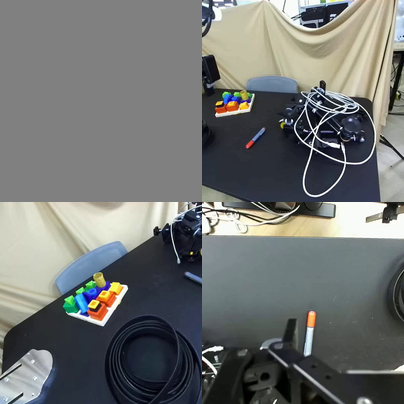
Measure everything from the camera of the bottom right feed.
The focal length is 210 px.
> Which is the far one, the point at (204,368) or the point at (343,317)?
Farther: the point at (343,317)
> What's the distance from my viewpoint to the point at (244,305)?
Estimated at 492 mm.
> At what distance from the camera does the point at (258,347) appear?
It's roughly 527 mm from the lens.
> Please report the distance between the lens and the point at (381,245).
Estimated at 509 mm.
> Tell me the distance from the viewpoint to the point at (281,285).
It's about 494 mm away.
